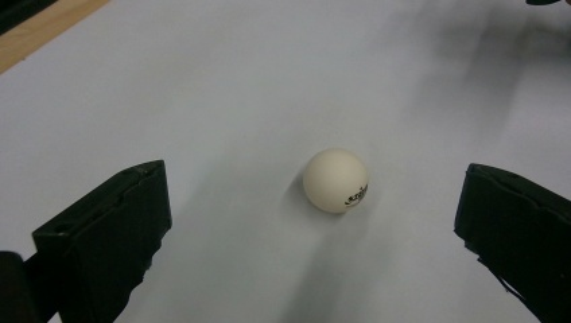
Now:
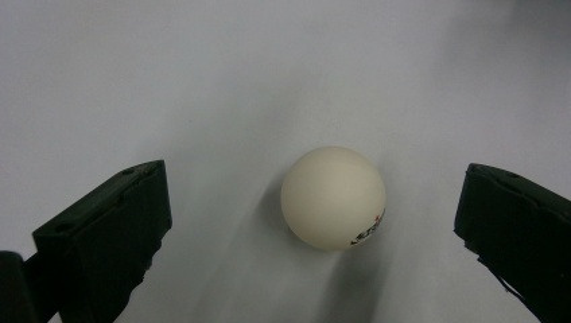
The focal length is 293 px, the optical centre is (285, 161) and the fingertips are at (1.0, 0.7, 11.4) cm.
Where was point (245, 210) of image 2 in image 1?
[278, 193]
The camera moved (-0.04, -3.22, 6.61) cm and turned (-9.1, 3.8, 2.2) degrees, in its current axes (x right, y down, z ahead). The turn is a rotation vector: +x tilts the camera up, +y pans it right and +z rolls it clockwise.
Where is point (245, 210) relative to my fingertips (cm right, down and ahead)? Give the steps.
Same point in image 1: (278, 193)
Lens distortion: small
Corrected for the turn = (278, 193) rotated by (9.1, -3.8, -2.2) degrees = (259, 147)
Disparity in y = 147 - 210 = -63 px
Pixels from centre = 147 - 161 = -14 px
Depth = (focal length * move down - pixels from centre * move ahead) / disparity = (293 * (-3.22) - (-14) * 6.61) / (-63) = (-943.46 - (-92.54)) / (-63) = -850.92 / (-63) = 13.5 cm
Right of the camera = (x - centre x) * depth / focal length = (245 - 285) * 13.5 / 293 = -1.8 cm
Down from the camera = (y - centre y) * depth / focal length = (210 - 161) * 13.5 / 293 = 2.3 cm
From the fingertips = (right, down, depth) - fingertips = (-1.8, 2.3, 13.5) - (1.0, 0.7, 11.4) = (-2.8, 1.6, 2.1) cm
Between the fingers? no
